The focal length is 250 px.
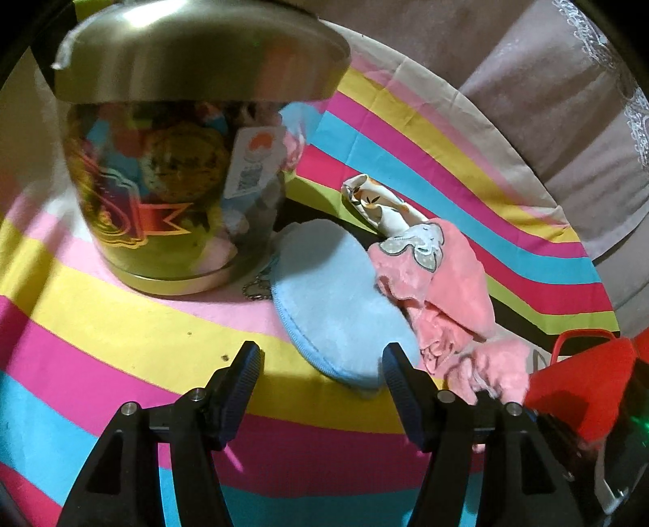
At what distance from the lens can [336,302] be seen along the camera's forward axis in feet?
0.49

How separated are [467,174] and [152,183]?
46.8cm

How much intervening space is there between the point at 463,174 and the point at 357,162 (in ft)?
0.71

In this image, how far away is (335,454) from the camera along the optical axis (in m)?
0.12

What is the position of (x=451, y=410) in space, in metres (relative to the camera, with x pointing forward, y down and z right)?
(0.064, 0.043, 0.042)

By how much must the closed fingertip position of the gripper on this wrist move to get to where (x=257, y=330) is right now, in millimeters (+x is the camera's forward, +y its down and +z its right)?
(10, -4, -38)

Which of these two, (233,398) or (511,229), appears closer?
(233,398)

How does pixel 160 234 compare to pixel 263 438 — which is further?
pixel 263 438

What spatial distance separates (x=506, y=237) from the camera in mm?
404

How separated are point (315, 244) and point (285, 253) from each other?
0.02 metres

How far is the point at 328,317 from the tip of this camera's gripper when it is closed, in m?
0.02

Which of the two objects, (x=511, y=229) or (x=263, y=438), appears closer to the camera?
(x=263, y=438)

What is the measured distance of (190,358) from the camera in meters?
0.12

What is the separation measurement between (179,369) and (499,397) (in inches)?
7.90

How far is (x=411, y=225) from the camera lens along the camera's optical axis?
0.22m

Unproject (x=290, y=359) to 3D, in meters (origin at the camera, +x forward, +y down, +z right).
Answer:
(0.139, 0.048, -0.018)

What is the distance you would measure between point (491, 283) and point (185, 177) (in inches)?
14.90

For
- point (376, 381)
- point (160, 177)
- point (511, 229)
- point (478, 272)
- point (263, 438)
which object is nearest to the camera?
point (160, 177)

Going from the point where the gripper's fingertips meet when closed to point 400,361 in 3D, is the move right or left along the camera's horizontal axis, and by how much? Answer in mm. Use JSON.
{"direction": "right", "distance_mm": 33}

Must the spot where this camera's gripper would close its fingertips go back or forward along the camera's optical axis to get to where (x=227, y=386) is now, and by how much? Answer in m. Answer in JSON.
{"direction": "back", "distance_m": 0.051}

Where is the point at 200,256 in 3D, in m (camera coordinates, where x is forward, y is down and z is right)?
(0.110, -0.010, -0.059)

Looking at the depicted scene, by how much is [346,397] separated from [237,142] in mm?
143

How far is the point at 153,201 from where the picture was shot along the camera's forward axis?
7.1cm

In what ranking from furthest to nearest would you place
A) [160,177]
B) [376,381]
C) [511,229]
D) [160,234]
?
[511,229] → [376,381] → [160,234] → [160,177]

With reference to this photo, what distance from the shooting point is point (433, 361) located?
0.18 meters

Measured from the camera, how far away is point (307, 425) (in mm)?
121

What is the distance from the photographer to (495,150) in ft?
1.07
